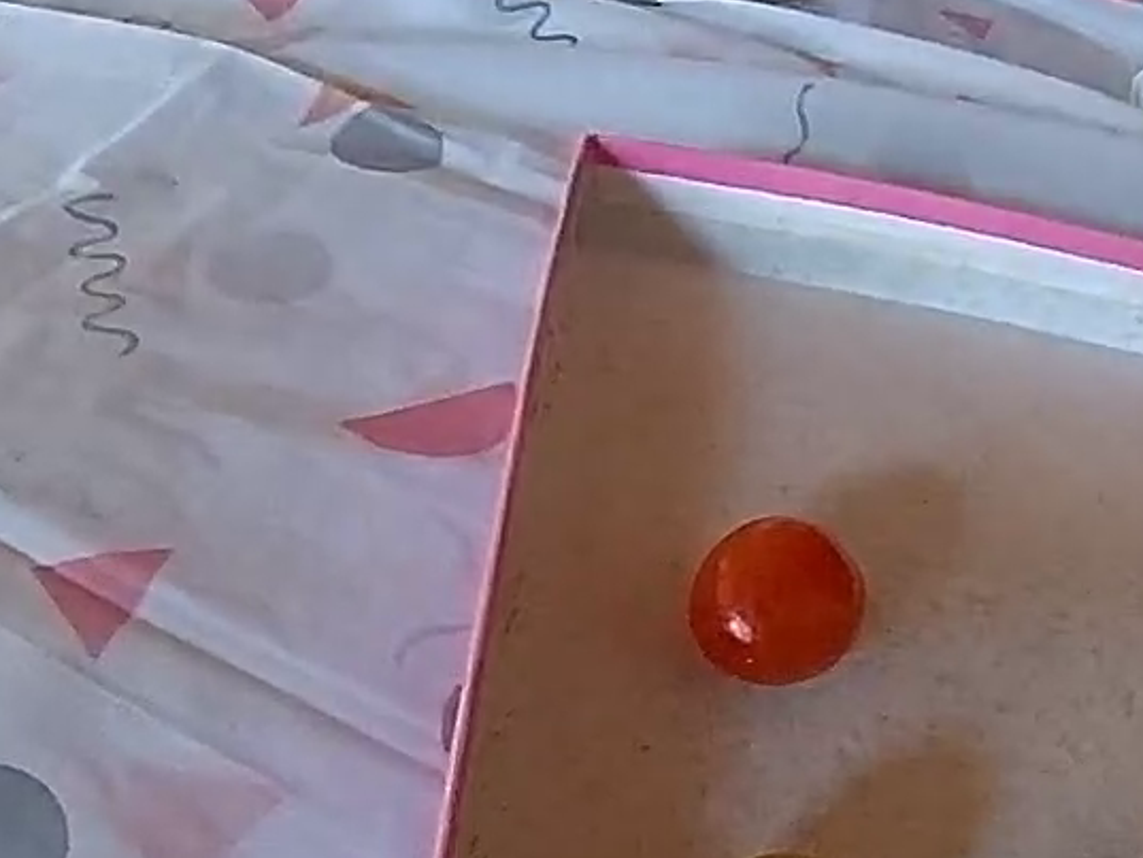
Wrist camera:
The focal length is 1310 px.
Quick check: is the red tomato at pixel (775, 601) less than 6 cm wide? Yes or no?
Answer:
Yes
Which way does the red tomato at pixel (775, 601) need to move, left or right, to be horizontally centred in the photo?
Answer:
Left
